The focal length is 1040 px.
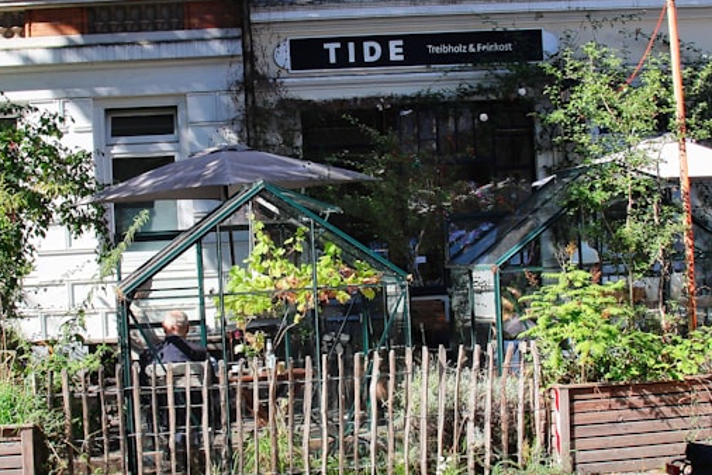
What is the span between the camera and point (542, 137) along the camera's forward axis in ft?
42.2

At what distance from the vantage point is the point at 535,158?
13.2 m

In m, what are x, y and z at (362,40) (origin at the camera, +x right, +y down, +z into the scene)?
(0.08, -2.40, 12.74)

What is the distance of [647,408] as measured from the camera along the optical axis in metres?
7.00

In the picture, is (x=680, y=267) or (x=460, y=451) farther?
(x=680, y=267)

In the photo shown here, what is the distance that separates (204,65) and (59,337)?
621 centimetres

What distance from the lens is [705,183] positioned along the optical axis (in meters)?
12.8

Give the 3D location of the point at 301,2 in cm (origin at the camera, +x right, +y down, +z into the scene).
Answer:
(-65, -284, 1261)

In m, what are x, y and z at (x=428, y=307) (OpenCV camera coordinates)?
(0.82, 0.78, 11.76)

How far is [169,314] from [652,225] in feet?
13.1

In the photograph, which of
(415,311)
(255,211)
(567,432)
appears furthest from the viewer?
(415,311)

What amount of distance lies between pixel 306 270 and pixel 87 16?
21.0ft

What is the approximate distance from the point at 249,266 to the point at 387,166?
4.34 meters

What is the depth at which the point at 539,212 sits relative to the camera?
9.04 meters

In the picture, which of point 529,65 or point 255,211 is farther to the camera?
point 529,65

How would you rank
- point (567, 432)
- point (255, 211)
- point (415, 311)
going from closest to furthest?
point (567, 432)
point (255, 211)
point (415, 311)

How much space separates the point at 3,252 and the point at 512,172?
23.8 feet

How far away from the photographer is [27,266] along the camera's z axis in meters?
8.10

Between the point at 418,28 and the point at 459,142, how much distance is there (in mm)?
1497

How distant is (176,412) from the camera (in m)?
6.72

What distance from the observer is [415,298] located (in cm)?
1185

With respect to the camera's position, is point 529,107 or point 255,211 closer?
point 255,211

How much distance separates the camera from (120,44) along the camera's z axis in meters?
12.6
